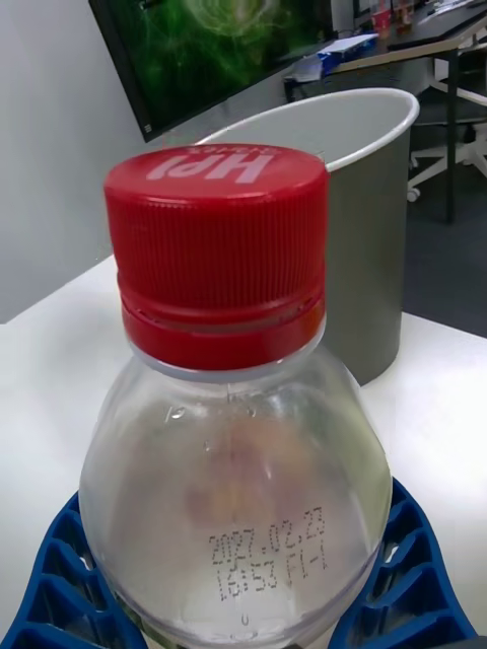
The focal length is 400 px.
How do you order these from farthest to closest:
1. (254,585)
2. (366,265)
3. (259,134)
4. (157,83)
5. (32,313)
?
(157,83), (32,313), (259,134), (366,265), (254,585)

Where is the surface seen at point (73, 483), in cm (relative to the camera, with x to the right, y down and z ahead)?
(-17.2, 16.2, 41.3)

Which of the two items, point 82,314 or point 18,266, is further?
point 18,266

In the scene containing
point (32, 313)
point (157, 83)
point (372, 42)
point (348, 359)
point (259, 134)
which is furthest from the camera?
point (372, 42)

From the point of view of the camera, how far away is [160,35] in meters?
1.29

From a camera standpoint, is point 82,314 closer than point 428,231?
Yes

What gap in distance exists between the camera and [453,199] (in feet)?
5.97

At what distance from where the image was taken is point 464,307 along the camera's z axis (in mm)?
1417

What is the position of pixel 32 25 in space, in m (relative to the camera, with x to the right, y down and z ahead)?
(-0.683, -1.002, 1.310)

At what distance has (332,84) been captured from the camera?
83.42 inches

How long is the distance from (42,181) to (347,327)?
1502mm

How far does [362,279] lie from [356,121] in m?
0.17

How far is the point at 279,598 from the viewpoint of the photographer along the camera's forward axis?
0.08 m

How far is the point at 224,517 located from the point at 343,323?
270mm

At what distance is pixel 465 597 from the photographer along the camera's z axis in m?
0.25

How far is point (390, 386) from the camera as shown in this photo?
383 mm

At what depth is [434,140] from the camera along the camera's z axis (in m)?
2.29

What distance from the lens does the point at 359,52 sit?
172.5 centimetres

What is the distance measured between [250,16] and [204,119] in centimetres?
44.0

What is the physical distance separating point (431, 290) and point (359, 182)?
145.6cm

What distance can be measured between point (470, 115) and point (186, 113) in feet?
4.04

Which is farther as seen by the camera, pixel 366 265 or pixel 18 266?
pixel 18 266

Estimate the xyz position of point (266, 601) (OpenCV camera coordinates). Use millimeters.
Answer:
(6, 56, 80)
